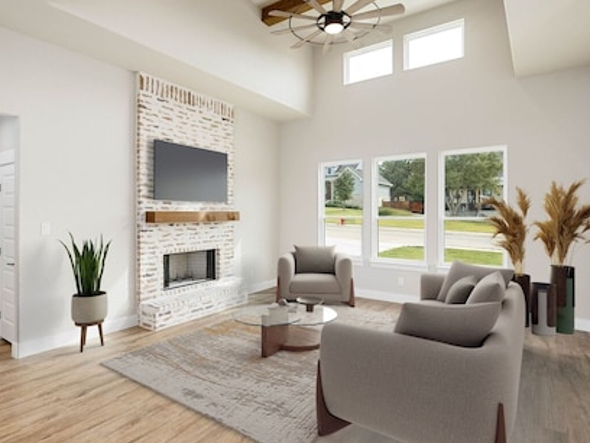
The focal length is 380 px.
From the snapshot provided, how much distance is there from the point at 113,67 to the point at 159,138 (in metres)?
0.95

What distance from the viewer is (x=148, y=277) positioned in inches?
181

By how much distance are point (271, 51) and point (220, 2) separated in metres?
1.08

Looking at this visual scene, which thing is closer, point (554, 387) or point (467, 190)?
point (554, 387)

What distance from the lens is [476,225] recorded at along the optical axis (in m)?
5.44

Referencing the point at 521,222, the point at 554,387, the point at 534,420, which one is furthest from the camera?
the point at 521,222

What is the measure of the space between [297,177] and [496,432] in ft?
17.8

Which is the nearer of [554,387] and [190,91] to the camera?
[554,387]

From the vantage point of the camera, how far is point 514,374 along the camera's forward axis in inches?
83.3

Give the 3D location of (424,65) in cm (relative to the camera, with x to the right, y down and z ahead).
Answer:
(186, -227, 568)

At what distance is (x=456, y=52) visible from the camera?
5553 millimetres

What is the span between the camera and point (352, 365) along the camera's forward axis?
2143 mm

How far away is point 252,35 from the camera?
5.25 meters

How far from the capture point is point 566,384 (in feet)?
10.5

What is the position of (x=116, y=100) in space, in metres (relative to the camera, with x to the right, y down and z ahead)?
(-2.10, -1.41, 4.27)

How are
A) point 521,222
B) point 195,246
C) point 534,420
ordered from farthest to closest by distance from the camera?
point 195,246 > point 521,222 > point 534,420

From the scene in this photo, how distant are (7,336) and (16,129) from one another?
7.07ft

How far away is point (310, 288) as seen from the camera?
5.01 m

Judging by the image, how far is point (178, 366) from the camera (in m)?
3.28

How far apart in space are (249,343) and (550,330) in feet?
10.5

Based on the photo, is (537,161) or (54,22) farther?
(537,161)

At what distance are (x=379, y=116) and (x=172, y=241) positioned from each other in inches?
144

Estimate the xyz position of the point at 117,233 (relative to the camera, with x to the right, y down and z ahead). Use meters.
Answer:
(-2.10, 0.14, 4.31)
